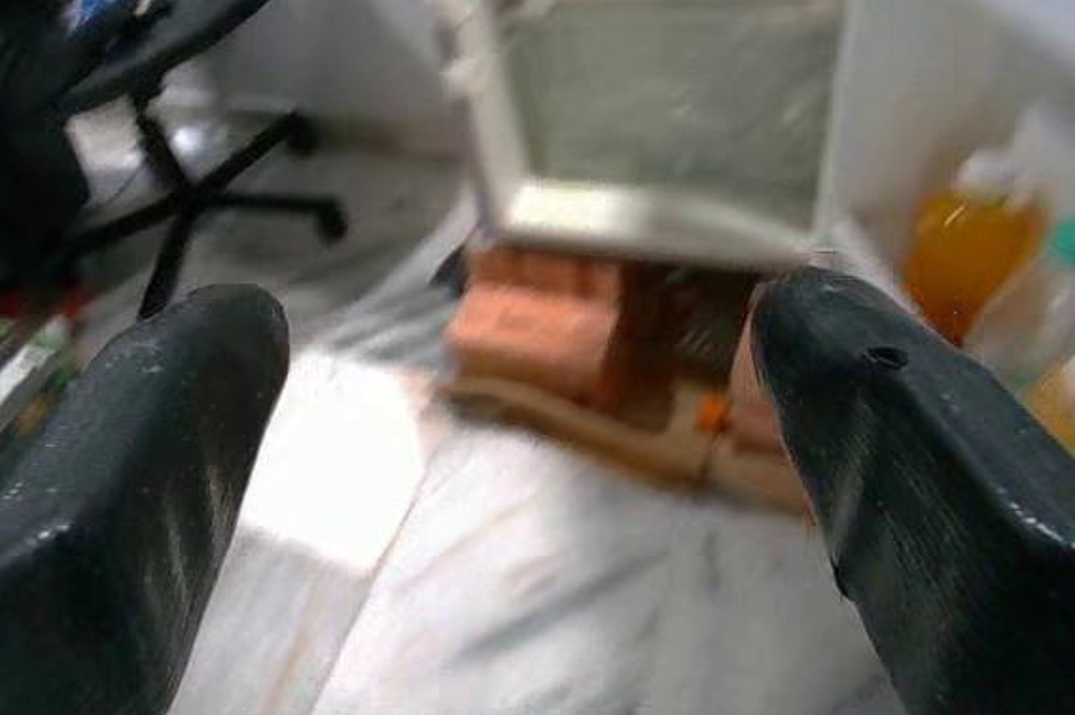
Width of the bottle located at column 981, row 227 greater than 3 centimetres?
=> yes
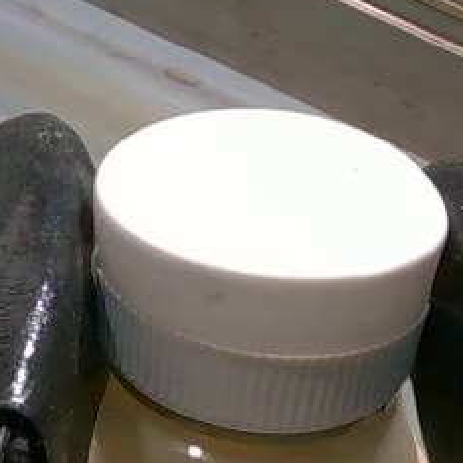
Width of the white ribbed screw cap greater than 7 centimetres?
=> no
